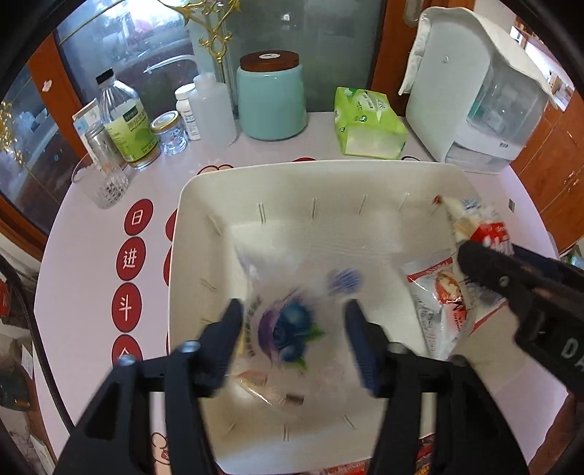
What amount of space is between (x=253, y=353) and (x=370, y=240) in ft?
0.591

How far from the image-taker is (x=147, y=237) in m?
0.260

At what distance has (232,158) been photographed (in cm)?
31.9

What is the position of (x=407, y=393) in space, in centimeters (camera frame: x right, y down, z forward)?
(3.8, 4.7, 5.4)

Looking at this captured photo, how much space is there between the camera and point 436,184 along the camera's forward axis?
8.89 inches

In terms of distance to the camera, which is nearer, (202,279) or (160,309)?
(202,279)

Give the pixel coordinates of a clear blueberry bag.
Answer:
(288, 329)

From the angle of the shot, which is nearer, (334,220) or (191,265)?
(191,265)

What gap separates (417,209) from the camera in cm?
26.5

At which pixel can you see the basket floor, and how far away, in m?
(292, 234), 0.256 m

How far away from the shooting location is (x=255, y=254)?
246 mm

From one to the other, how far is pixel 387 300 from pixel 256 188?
0.180 metres

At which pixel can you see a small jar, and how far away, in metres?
(170,131), 0.293 metres

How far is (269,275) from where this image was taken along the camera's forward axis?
23.7 centimetres

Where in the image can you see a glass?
(106, 186)

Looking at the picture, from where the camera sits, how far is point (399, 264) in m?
0.240

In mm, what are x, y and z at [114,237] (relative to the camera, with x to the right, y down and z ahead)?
(-263, -15, 260)

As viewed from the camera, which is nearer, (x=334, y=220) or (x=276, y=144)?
(x=334, y=220)

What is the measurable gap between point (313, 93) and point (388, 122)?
197 millimetres

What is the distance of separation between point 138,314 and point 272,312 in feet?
0.538

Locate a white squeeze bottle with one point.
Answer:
(214, 109)

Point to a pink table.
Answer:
(88, 234)

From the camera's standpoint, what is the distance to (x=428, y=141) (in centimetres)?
30.7
